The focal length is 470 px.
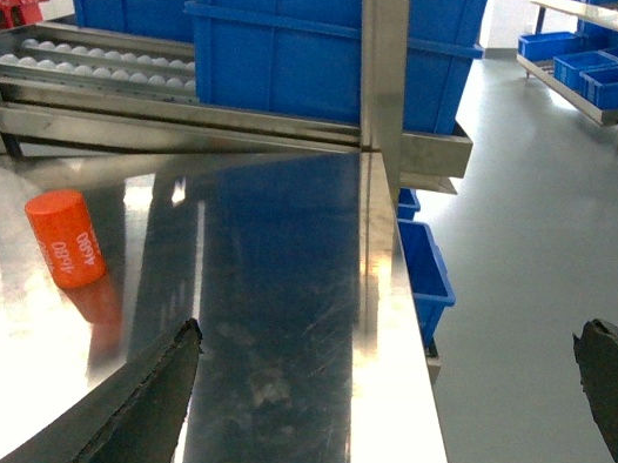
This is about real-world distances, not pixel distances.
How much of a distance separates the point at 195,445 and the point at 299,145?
0.538 meters

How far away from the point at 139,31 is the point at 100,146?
22.72 inches

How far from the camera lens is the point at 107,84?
96.8 cm

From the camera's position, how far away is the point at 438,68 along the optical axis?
0.757 metres

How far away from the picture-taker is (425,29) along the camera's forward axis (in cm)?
73.1

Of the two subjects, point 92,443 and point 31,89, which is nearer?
point 92,443

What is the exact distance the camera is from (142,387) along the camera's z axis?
0.080 meters

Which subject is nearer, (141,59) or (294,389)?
(294,389)

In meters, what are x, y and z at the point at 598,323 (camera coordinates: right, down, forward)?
(0.060, 0.019, 0.094)

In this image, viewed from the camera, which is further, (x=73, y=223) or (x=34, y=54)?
(x=34, y=54)

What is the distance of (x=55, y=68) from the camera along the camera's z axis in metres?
0.958

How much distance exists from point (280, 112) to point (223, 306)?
1.572 ft

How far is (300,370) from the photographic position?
365mm

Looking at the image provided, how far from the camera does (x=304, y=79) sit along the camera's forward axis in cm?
79.0

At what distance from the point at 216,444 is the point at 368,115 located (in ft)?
1.759

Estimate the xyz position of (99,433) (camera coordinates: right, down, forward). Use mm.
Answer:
(-30, 29, 70)

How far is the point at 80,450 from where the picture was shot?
0.067 meters

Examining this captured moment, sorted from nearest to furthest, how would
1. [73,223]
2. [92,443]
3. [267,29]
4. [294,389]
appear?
[92,443]
[294,389]
[73,223]
[267,29]

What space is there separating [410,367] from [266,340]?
120 mm

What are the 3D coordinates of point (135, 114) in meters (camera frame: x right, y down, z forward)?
(-0.280, -0.190, 0.783)

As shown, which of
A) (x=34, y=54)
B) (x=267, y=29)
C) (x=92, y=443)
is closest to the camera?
(x=92, y=443)

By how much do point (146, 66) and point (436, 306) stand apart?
33.79 inches

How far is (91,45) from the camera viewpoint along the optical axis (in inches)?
45.84
